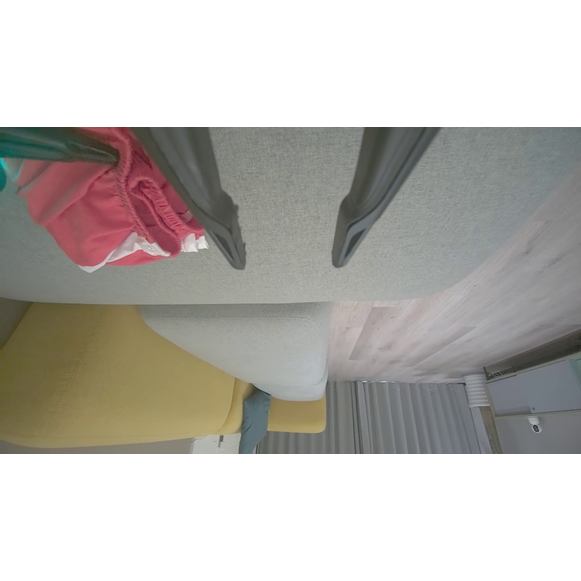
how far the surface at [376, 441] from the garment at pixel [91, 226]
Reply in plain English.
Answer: Somewhere around 150.2 inches.
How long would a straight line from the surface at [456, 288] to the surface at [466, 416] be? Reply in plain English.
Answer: That's roughly 125.4 inches.
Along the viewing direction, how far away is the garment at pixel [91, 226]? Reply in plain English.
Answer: Its depth is about 7.2 inches.
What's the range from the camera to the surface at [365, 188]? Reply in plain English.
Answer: About 2.7 inches from the camera.
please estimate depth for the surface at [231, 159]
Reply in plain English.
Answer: 7.3 inches or so.
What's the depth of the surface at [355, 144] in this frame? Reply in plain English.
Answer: 6.8 inches, roughly.
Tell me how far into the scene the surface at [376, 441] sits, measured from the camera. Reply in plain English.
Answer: About 116.2 inches from the camera.
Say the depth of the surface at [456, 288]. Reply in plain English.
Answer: About 40.6 inches.
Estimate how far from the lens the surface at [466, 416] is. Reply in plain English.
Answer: Roughly 117.2 inches from the viewpoint.
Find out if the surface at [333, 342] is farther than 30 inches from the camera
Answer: Yep.
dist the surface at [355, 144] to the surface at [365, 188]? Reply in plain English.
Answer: That's roughly 5.2 inches.
